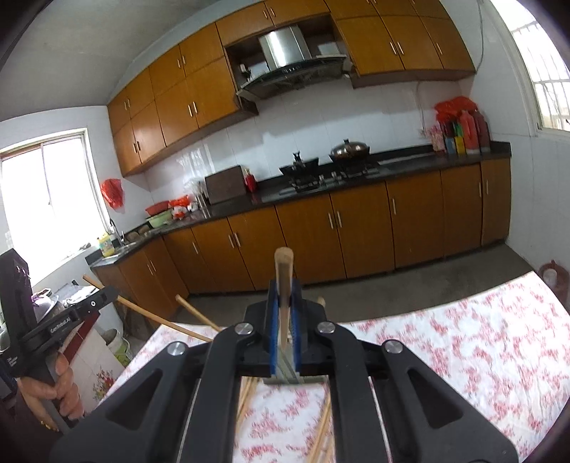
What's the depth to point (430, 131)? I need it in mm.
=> 1452
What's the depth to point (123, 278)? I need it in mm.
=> 1341
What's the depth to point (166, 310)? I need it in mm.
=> 1673
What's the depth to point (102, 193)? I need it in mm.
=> 1648
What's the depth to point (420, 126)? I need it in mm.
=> 1492
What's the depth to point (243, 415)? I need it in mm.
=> 303
